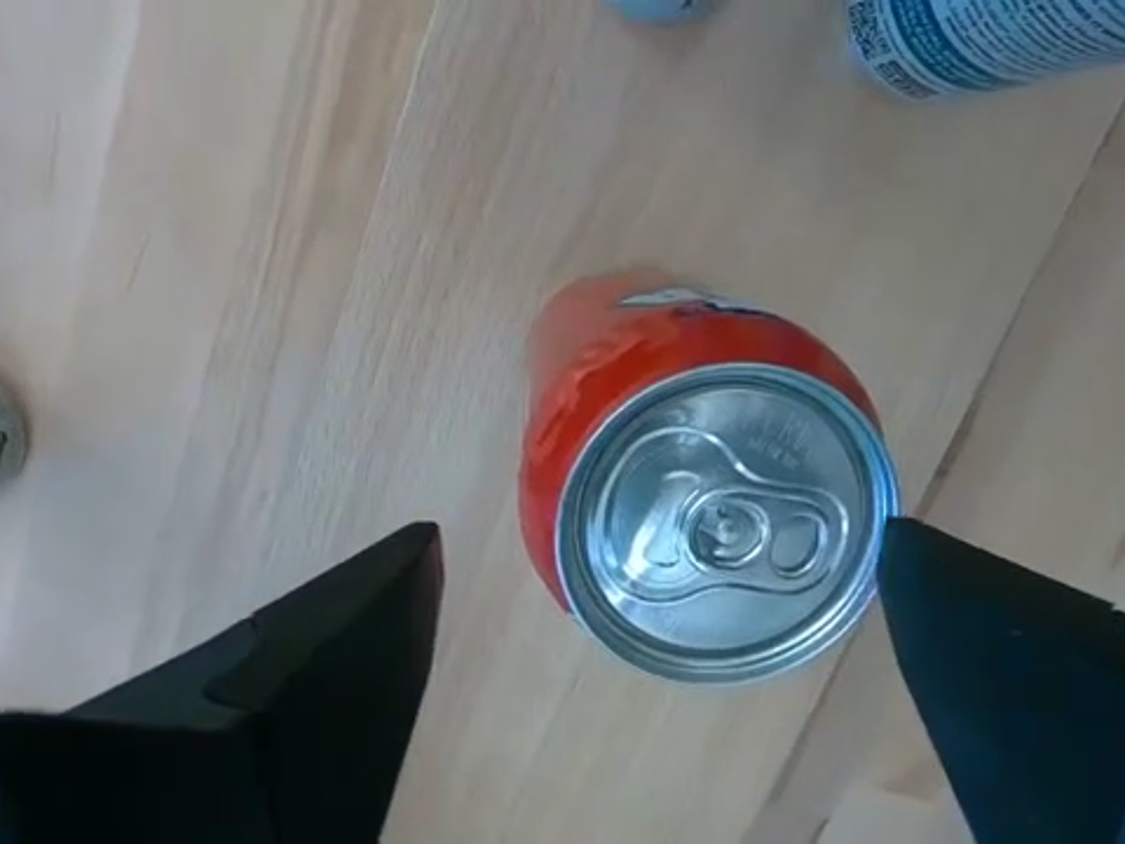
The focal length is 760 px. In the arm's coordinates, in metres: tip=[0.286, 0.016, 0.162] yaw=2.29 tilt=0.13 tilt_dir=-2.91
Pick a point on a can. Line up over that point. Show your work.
Can: at (708, 481)
Spot straight below the gripper: (656, 547)
Offset right in the image: about 0.008 m
Offset up in the image: about 0.010 m
Image right, in the arm's axes = (cos(yaw), sin(yaw)) = (cos(2.29), sin(2.29)) = (-0.659, 0.752)
Image up, in the arm's axes = (-sin(yaw), cos(yaw)) = (-0.752, -0.659)
Move = offset right * image right + offset up * image up = 0.008 * (-0.659, 0.752) + 0.010 * (-0.752, -0.659) = (-0.013, -0.001) m
New position = tip + move = (0.286, 0.016) + (-0.013, -0.001) = (0.273, 0.015) m
Distance to move = sqrt((-0.013)^2 + (-0.001)^2) = 0.013 m
Lined up before moving (within 0.02 m)? 0.013 < 0.02, so yes
